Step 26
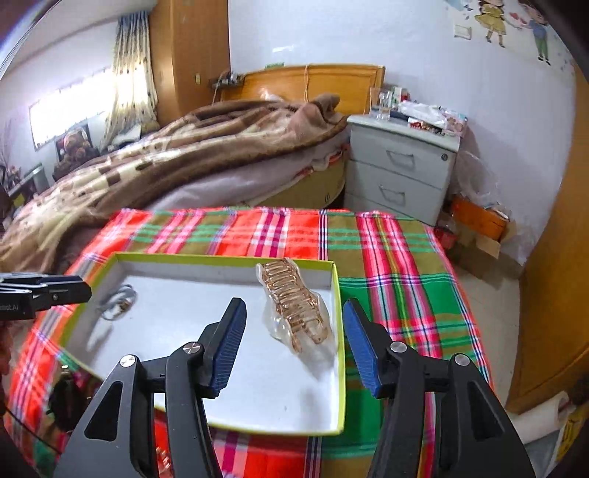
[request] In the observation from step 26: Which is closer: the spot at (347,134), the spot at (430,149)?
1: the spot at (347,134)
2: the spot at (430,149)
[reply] 2
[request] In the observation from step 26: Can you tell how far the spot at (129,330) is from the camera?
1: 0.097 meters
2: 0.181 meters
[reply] 2
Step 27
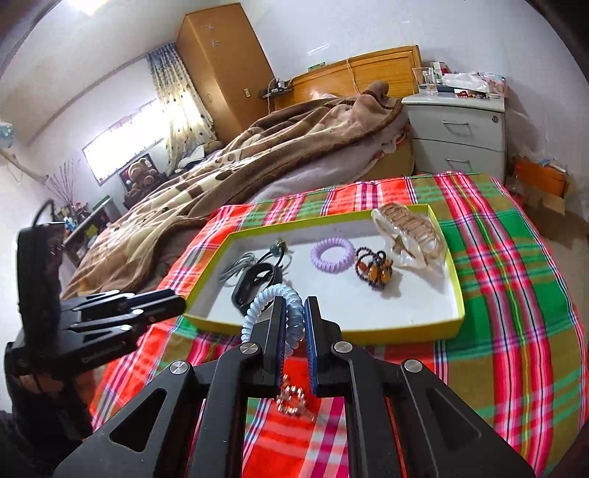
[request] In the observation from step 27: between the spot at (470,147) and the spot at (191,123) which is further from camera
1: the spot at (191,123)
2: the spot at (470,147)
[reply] 1
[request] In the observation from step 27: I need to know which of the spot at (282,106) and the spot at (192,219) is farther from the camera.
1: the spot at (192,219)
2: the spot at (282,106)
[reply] 2
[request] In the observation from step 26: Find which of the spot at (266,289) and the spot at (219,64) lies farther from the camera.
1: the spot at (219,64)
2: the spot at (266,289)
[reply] 1
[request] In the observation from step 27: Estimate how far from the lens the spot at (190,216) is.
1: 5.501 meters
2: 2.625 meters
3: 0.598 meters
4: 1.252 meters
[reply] 3
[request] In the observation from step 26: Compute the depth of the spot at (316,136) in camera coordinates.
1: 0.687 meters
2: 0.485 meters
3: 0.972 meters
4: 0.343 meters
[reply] 1
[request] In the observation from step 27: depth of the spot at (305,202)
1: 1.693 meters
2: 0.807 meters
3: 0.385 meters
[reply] 3
